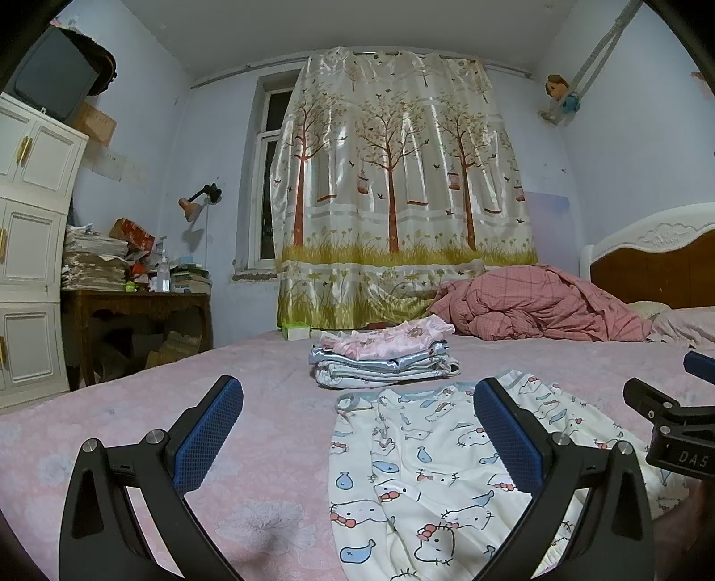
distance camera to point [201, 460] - 7 cm
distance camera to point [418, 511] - 16 cm
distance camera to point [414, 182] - 137 cm
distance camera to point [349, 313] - 130 cm
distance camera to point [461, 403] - 38 cm
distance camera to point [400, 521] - 15 cm
